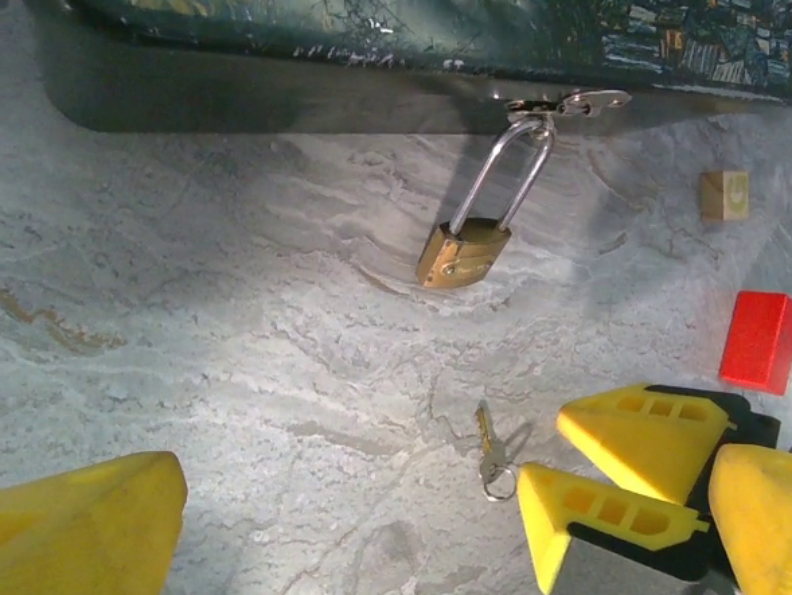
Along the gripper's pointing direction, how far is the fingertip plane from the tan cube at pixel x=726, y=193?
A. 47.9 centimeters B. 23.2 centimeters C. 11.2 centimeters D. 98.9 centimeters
B
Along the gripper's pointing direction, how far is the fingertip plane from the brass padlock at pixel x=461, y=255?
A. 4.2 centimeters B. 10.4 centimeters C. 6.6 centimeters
B
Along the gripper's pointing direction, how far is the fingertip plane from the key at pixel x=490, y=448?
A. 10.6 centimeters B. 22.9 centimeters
A
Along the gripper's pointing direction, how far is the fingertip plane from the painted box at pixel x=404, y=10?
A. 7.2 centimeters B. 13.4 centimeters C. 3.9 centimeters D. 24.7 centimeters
C
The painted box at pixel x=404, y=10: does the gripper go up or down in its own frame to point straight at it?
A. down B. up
B
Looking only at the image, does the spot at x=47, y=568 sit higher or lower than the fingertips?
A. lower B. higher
A
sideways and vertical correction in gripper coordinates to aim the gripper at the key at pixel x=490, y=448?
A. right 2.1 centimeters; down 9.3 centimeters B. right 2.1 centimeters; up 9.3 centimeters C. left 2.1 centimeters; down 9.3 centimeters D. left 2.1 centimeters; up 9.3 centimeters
A
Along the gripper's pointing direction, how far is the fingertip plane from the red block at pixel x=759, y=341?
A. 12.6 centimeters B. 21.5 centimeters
B
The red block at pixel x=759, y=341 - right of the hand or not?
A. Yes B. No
A
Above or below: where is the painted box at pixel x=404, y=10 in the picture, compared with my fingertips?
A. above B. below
A
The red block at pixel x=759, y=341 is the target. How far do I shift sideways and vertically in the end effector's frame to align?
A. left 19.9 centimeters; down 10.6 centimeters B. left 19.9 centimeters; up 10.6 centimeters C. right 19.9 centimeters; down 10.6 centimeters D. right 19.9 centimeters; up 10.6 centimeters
C
